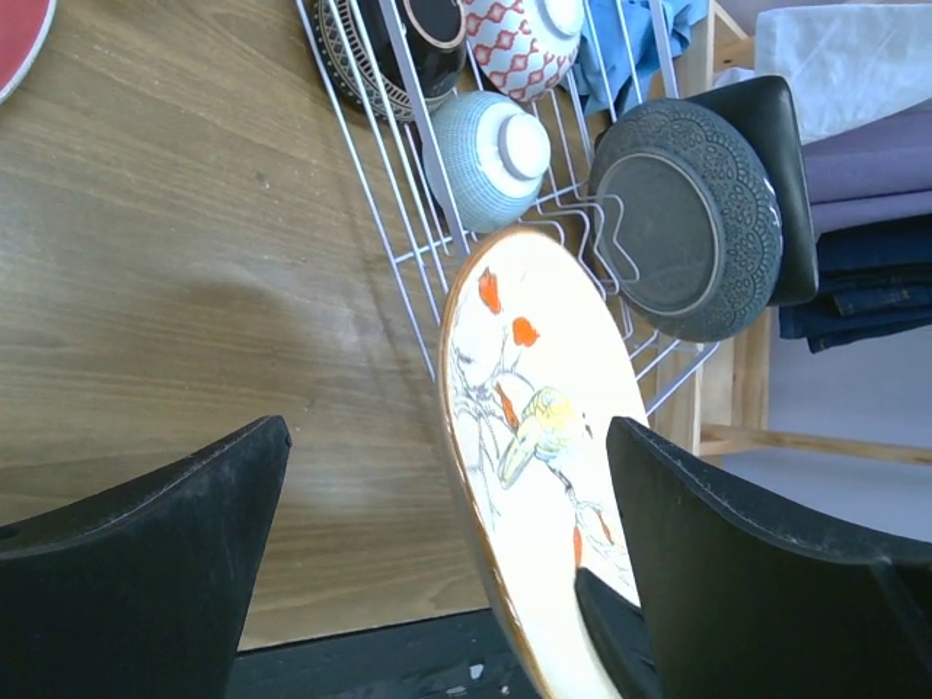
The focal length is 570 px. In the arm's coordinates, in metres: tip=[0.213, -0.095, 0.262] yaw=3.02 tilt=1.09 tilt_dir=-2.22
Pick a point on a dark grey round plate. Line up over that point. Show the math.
Dark grey round plate: pixel (685, 224)
Going straight down, the gripper lands at: (163, 390)
Gap right in the picture: about 0.344 m
Gap up in the picture: about 0.124 m
Picture right, in the arm's axes = (cos(yaw), sin(yaw)) = (cos(3.02), sin(3.02)) = (-0.993, 0.121)
Picture up, in the arm's axes = (-sin(yaw), cos(yaw)) = (-0.121, -0.993)
Move = gap right * picture right + gap up * picture up = 0.344 * (-0.993, 0.121) + 0.124 * (-0.121, -0.993) = (-0.357, -0.082) m
Goal = tip + move = (0.213, -0.095) + (-0.357, -0.082) = (-0.144, -0.177) m
Distance to move = sqrt((-0.357)^2 + (-0.082)^2) = 0.366 m
Lined up to begin with (within 0.02 m)? 0.366 >= 0.02, so no
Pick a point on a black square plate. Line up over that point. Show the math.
Black square plate: pixel (765, 139)
Going straight down, the gripper lands at: (163, 390)
Gap right in the picture: about 0.370 m
Gap up in the picture: about 0.186 m
Picture right, in the arm's axes = (cos(yaw), sin(yaw)) = (cos(3.02), sin(3.02)) = (-0.993, 0.121)
Picture up, in the arm's axes = (-sin(yaw), cos(yaw)) = (-0.121, -0.993)
Move = gap right * picture right + gap up * picture up = 0.370 * (-0.993, 0.121) + 0.186 * (-0.121, -0.993) = (-0.390, -0.140) m
Goal = tip + move = (0.213, -0.095) + (-0.390, -0.140) = (-0.177, -0.235) m
Distance to move = sqrt((-0.390)^2 + (-0.140)^2) = 0.414 m
Lined up to begin with (within 0.02 m)? 0.414 >= 0.02, so no
